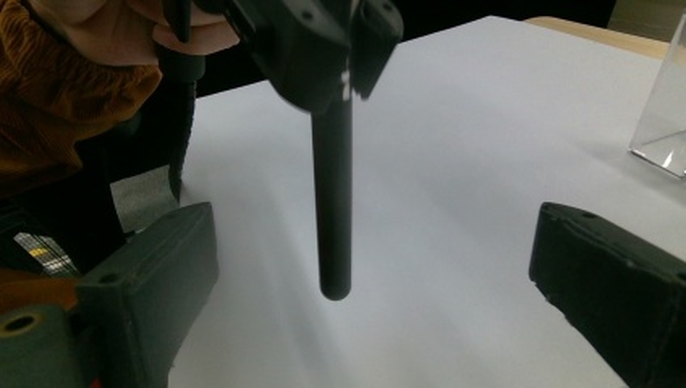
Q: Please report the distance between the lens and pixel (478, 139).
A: 311 mm.
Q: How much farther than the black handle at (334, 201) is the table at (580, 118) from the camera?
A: 200 mm.
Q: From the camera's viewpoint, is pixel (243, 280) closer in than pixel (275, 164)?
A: Yes.
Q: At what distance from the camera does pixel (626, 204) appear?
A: 227 mm.
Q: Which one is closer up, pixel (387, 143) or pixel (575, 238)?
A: Pixel (575, 238).
